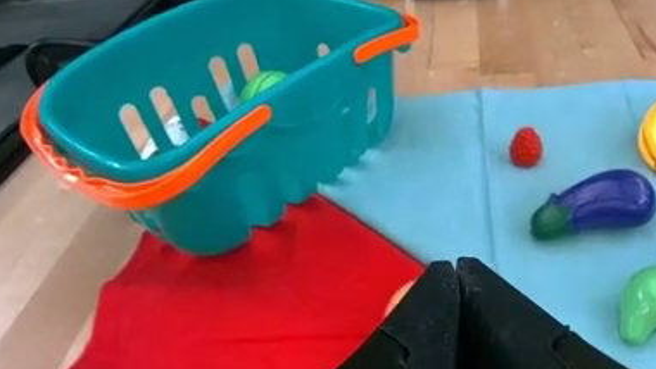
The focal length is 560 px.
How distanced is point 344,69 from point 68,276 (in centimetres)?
21.8

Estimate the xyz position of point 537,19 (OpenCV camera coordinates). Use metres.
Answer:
(0.212, -0.167, 0.545)

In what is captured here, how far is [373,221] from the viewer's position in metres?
0.354

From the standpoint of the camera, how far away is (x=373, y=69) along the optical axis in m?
0.357

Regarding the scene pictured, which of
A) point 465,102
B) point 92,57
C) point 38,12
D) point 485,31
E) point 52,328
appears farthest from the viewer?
point 38,12

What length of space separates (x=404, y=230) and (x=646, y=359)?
15.2 cm

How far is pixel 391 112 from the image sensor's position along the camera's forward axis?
0.410m

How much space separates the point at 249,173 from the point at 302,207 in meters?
0.060

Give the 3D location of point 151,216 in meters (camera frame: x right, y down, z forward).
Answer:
(-0.099, 0.018, 0.332)

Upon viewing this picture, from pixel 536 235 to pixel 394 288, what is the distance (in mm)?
88

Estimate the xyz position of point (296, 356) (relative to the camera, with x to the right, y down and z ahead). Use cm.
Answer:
(-1.5, 8.7, 28.6)

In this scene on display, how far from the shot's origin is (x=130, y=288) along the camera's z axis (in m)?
0.340

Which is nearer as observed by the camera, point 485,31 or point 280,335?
point 280,335

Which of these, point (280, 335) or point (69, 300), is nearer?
point (280, 335)

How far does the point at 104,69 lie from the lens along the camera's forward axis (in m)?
0.393

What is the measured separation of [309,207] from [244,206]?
5.1 centimetres

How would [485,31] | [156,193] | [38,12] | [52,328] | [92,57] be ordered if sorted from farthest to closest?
[38,12]
[485,31]
[92,57]
[52,328]
[156,193]

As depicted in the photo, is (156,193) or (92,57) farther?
(92,57)

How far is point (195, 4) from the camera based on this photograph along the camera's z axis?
1.409 ft

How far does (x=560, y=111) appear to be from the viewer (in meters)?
0.411

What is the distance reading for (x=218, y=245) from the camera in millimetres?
345

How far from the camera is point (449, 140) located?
40.8 cm

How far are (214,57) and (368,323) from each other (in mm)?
266
